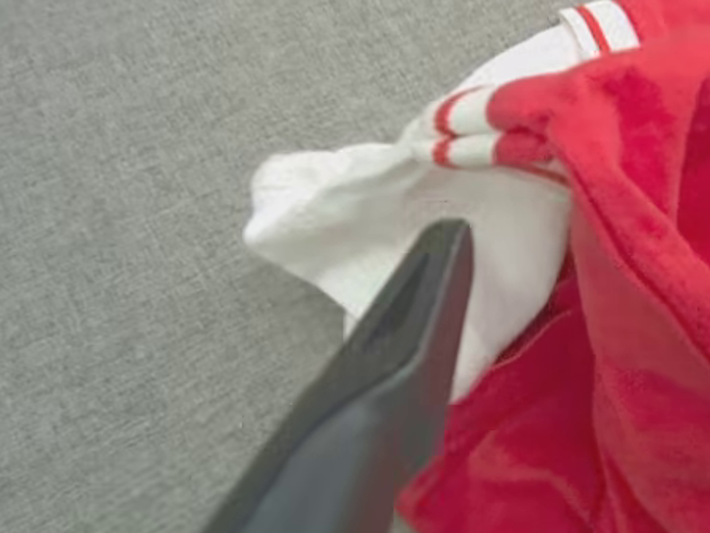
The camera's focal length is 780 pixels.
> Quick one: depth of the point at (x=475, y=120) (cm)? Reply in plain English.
12.4 centimeters from the camera.
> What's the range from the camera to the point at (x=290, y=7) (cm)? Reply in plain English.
Approximately 23.3 centimeters.
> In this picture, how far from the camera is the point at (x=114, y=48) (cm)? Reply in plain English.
Approximately 23.2 centimeters.
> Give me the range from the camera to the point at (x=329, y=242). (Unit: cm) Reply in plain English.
Looks like 16.7 centimeters.
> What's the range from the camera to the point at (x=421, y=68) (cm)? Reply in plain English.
Maybe 22.2 centimeters.
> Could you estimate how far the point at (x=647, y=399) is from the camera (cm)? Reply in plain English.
It's about 12.9 centimeters away.
